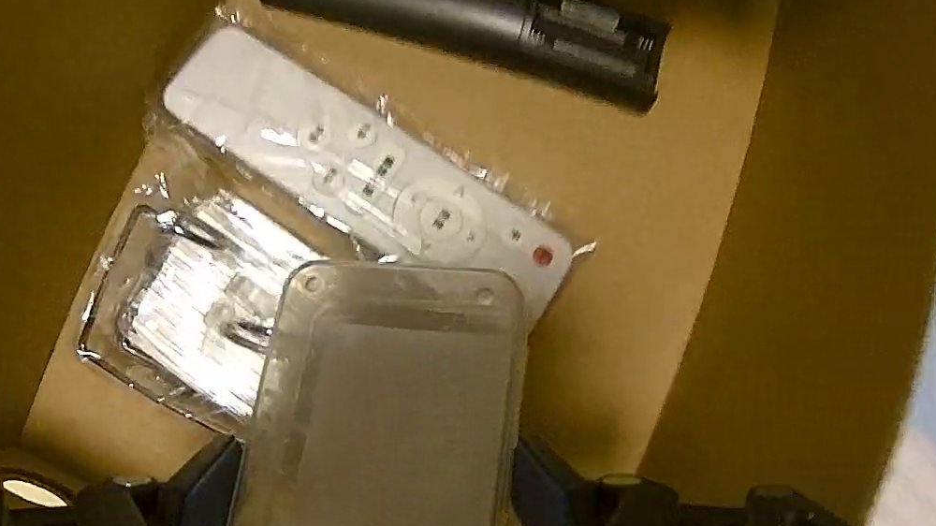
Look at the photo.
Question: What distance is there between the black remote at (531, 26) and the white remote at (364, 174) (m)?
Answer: I get 0.083 meters.

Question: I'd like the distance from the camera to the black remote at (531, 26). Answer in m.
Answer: About 0.236 meters from the camera.

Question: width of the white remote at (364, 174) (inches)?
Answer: Around 1.5 inches across.

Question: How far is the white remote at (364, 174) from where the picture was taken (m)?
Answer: The white remote at (364, 174) sits about 0.225 meters away.

